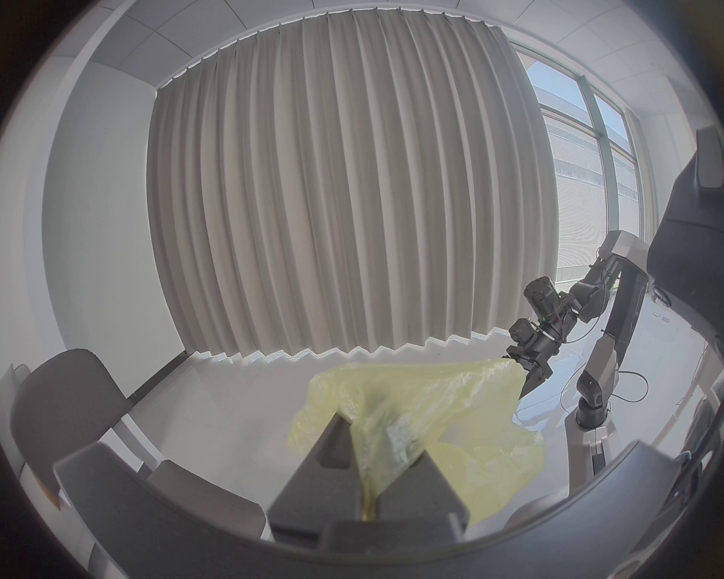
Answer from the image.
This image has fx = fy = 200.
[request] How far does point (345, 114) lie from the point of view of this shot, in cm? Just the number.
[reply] 98.1
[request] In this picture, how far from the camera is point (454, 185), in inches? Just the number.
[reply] 43.2
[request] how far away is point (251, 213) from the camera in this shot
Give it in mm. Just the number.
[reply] 1228
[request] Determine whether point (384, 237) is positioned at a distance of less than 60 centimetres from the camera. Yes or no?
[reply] no
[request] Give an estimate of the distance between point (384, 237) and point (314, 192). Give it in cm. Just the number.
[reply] 54.2
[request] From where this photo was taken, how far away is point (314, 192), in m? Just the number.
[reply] 1.170
